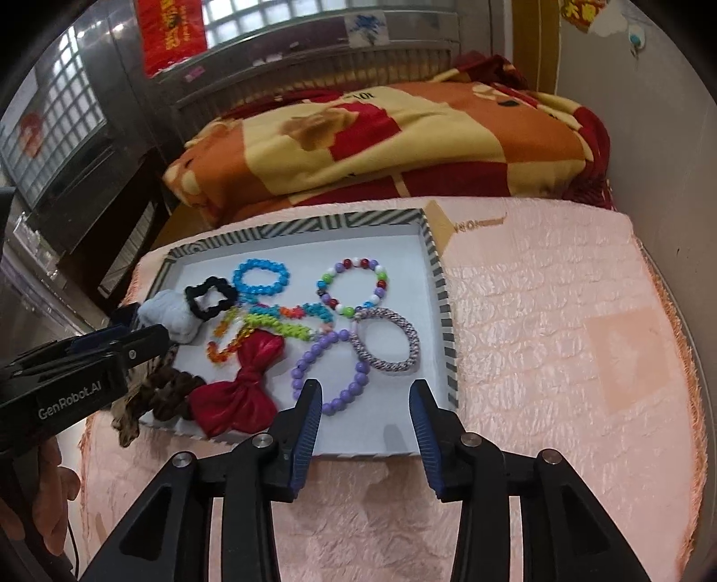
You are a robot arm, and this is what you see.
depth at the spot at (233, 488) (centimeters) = 5.6
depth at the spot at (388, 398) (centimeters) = 20.5
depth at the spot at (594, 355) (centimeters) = 19.4
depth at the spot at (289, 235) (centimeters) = 29.4
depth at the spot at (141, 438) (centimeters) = 20.5
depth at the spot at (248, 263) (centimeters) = 29.5
